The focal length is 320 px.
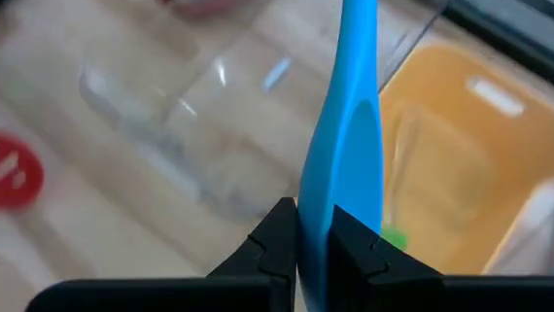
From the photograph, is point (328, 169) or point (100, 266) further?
point (100, 266)

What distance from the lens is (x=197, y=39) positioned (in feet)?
1.090

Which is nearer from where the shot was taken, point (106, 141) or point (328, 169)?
point (328, 169)

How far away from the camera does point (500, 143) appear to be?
27.3cm

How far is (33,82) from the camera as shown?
32.1 cm

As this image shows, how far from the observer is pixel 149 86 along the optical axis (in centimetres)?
31.9

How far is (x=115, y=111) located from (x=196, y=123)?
0.270ft

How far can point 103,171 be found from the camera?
0.975 feet

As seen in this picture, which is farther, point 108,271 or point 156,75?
point 156,75

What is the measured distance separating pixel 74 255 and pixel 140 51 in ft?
0.675

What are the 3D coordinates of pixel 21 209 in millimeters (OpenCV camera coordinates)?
(-233, 49, 289)

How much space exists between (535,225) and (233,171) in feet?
0.915

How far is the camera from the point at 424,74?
0.882 ft

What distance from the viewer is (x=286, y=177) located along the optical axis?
294 mm

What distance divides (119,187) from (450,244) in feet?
0.994

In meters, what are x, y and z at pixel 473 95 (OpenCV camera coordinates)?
(0.164, -0.050, 0.261)

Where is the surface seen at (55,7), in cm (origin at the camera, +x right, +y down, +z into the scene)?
(-23.8, -16.0, 34.4)

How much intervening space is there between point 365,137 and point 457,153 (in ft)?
0.727

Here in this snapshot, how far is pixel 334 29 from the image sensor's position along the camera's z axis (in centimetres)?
33.4

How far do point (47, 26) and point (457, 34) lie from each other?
43.4 cm

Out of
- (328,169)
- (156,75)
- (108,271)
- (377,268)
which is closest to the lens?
(377,268)

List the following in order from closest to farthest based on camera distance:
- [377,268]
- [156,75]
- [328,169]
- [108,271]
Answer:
[377,268] → [328,169] → [108,271] → [156,75]

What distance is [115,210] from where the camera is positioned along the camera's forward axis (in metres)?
0.288
